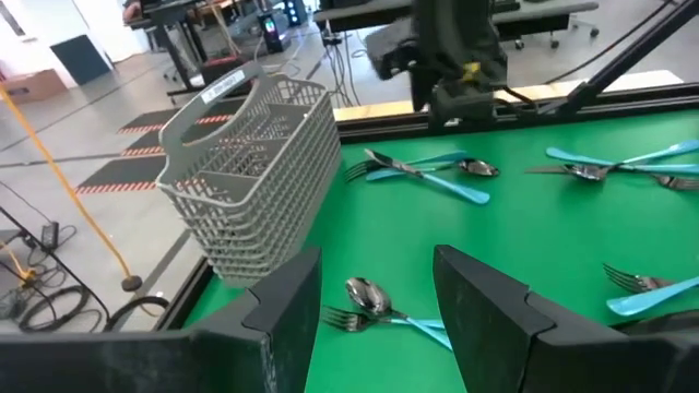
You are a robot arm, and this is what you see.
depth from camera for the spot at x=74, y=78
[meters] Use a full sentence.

Along the camera's viewing axis, the spot at x=74, y=78 is 5.148 metres out.

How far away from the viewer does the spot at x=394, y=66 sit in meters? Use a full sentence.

The spot at x=394, y=66 is at a depth of 0.365 metres.

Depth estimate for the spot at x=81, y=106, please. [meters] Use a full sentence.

Along the camera's viewing axis, the spot at x=81, y=106 is 4.802 metres out.

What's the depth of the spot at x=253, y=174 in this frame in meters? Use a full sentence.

The picture puts the spot at x=253, y=174 at a depth of 0.506 metres.

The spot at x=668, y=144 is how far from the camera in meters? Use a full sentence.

The range from the camera to the spot at x=668, y=144 is 0.482 metres.

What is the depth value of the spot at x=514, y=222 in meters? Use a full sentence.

Looking through the camera, the spot at x=514, y=222 is about 0.432 metres away.

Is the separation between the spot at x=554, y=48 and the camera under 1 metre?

no

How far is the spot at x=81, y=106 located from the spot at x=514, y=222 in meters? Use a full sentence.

The real-world distance between the spot at x=81, y=106 and the spot at x=514, y=222 is approximately 6.010 metres.

